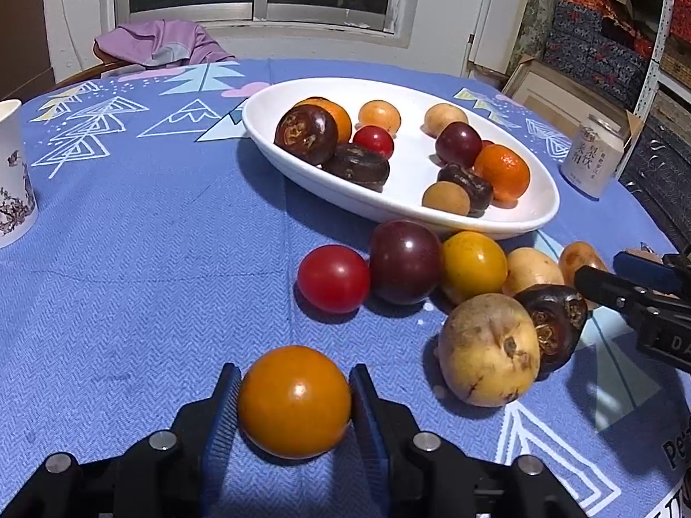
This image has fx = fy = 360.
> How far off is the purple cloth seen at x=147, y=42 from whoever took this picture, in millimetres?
It's about 771 mm away.
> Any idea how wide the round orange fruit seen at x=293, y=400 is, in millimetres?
Around 35 mm, I'd say.
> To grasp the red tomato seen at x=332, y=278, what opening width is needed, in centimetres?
Maybe 3.1 cm.
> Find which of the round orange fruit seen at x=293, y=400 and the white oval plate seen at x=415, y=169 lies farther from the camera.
My answer is the white oval plate.
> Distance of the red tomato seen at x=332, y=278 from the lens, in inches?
About 5.7 in.
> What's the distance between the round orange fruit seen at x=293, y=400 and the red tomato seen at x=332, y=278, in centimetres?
About 6.1 cm.
